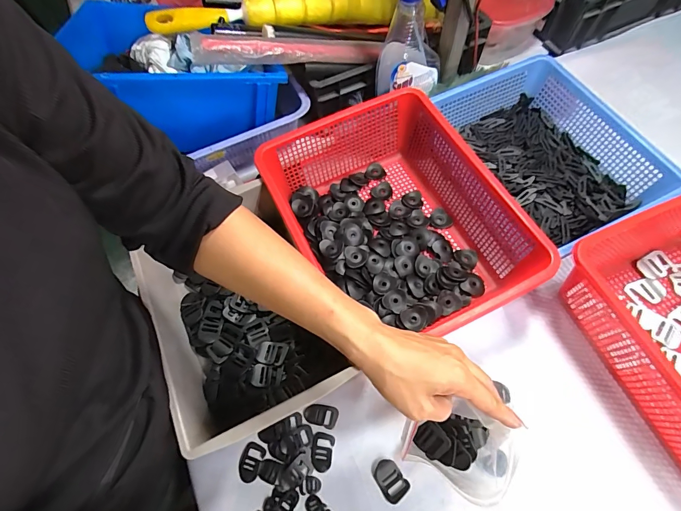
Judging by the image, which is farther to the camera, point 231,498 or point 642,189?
point 642,189

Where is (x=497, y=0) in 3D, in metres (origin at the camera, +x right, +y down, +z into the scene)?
(0.302, -0.489, 0.705)

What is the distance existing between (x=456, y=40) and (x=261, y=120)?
1.102ft

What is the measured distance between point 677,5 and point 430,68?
2.255 feet

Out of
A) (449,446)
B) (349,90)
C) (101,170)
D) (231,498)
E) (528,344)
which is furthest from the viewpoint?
(349,90)

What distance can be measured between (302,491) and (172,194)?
0.369m

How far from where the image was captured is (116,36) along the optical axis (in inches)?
22.58

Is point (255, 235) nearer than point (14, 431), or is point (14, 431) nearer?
point (14, 431)

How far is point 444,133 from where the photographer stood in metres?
0.527

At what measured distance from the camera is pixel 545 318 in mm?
510

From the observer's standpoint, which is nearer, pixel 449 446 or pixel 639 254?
pixel 449 446

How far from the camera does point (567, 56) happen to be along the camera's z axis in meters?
0.747

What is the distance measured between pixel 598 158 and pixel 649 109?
0.837 ft

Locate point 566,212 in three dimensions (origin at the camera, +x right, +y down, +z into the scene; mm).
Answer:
(340, -65, 552)

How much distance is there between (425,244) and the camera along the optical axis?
1.806ft

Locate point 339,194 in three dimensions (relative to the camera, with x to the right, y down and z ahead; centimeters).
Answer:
(-0.1, -10.0, 60.2)

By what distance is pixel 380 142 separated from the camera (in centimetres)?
60.9

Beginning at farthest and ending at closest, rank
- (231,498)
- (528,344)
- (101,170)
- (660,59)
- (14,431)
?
1. (660,59)
2. (528,344)
3. (231,498)
4. (101,170)
5. (14,431)

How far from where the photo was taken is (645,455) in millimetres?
436

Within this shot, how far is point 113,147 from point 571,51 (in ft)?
2.850

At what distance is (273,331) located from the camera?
49.4cm

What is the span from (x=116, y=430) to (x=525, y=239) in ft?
1.593

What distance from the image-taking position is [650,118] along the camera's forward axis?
0.695m
